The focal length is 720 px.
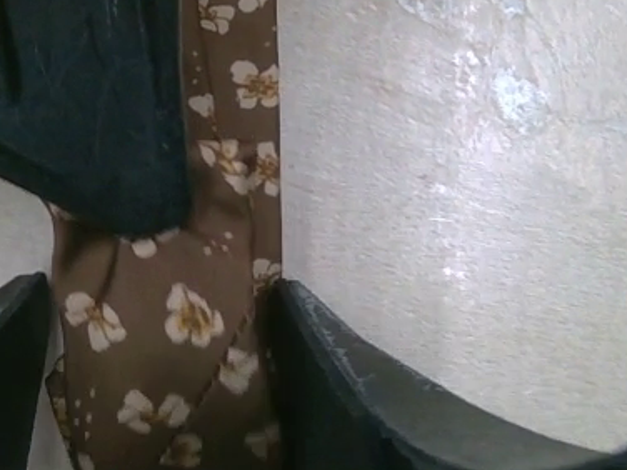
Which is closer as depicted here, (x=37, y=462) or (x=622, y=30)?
(x=37, y=462)

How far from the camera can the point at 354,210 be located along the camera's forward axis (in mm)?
160

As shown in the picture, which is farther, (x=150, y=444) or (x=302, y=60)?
(x=302, y=60)

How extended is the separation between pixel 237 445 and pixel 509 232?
7.8cm

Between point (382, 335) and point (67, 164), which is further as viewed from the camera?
point (382, 335)

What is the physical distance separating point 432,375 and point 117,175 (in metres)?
0.088

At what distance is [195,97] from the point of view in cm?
13.9

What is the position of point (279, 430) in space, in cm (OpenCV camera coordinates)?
(-0.4, 2.3, 8.9)

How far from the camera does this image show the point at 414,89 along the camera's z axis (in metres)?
0.163

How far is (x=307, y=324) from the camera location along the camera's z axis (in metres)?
0.116

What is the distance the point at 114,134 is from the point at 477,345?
9.8cm

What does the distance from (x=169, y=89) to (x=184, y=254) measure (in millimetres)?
32

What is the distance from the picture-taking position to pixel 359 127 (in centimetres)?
16.1

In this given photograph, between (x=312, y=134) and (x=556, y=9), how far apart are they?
62 millimetres

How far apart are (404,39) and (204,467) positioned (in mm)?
99

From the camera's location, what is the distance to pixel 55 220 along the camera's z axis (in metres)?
0.118

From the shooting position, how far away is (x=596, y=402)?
16.8 centimetres

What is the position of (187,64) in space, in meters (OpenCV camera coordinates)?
(-0.025, -0.034, 0.140)

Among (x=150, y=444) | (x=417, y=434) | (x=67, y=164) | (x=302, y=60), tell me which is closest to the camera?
(x=417, y=434)

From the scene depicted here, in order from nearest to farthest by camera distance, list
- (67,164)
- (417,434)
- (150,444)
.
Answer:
(417,434) → (67,164) → (150,444)

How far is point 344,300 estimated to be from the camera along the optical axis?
0.523 ft

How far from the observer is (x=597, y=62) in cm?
17.0

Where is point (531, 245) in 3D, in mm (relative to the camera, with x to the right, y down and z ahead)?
(46, 2, 166)
